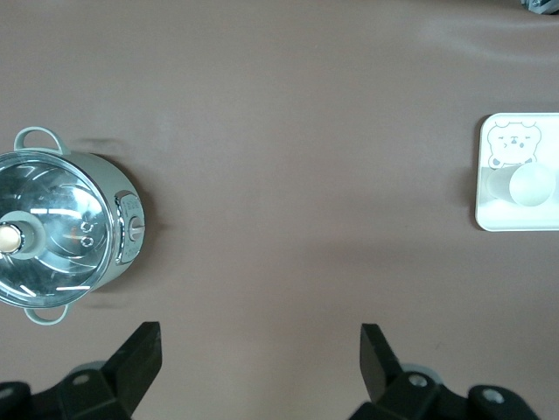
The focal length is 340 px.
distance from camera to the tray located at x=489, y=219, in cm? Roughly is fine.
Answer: 64 centimeters
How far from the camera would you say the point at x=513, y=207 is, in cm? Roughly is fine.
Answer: 64 centimeters
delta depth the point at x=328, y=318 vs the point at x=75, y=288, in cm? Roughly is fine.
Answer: 12 centimeters
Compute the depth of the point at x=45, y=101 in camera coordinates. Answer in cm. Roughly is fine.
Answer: 62 centimeters
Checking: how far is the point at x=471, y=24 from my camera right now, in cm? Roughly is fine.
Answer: 61 centimeters
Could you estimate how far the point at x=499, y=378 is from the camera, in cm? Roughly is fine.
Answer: 68 centimeters
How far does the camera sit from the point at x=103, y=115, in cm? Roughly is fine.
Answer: 62 centimeters
